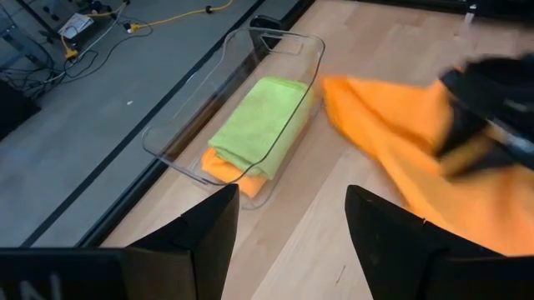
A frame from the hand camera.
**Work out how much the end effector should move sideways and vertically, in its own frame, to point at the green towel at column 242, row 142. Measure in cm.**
4.9cm to the left and 6.0cm down

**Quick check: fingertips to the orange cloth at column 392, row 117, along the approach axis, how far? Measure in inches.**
About 11.1in

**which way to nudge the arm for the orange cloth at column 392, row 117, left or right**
Right

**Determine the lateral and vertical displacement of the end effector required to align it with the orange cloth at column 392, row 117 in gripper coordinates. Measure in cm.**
16.5cm to the right and 2.8cm down

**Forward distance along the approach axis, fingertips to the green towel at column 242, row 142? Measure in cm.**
About 26.4cm

